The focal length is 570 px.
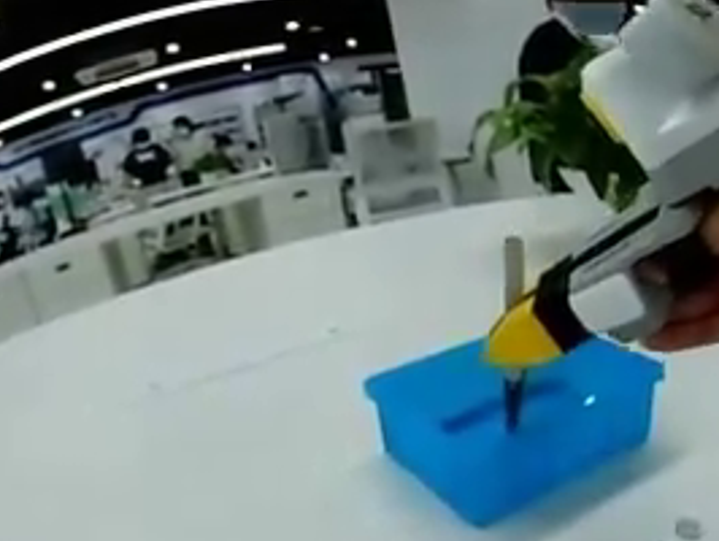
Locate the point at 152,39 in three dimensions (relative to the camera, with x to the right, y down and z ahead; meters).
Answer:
(-1.812, -2.345, 4.915)

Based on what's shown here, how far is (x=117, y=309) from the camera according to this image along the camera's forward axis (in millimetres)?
946

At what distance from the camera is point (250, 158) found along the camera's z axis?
5.31m

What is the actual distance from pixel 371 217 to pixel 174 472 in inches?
101.60

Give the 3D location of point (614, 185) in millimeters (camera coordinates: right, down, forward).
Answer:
(326, -132, 694)

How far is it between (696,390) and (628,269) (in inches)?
10.04

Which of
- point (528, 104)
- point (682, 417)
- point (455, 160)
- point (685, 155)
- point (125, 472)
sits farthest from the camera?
point (455, 160)

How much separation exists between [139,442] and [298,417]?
0.467 feet

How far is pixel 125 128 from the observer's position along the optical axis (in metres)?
5.06

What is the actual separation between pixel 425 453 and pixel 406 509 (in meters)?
0.04

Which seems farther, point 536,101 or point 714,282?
point 536,101

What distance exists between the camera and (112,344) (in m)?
0.74

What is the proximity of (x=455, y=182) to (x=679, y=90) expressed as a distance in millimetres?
2931

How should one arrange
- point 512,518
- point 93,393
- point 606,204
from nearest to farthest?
point 512,518, point 93,393, point 606,204

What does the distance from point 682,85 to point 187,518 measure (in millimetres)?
362

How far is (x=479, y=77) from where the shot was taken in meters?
3.31

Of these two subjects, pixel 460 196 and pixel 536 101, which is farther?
pixel 460 196

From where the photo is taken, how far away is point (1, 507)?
380mm

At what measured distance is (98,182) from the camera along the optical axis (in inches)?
196.37

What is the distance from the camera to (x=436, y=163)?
3000 millimetres

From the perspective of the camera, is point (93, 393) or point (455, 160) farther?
point (455, 160)

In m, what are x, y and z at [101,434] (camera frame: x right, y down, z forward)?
(-0.241, 0.141, 0.477)

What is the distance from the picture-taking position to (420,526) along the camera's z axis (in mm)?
294
